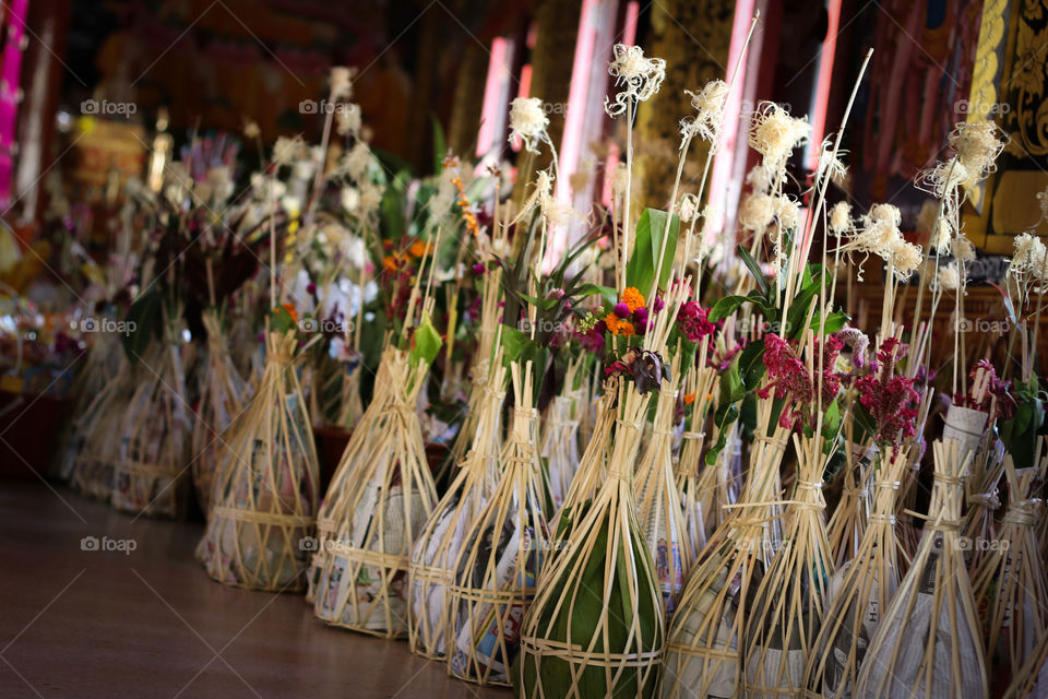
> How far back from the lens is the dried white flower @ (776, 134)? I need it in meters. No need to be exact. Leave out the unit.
1.53
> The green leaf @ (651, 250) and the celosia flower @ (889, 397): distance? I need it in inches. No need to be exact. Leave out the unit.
10
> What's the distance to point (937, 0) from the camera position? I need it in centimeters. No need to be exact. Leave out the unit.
208
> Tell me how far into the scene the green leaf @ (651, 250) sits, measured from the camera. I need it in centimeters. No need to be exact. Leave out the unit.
159
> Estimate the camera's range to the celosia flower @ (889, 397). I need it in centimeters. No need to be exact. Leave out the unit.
151
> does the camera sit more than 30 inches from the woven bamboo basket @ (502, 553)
yes
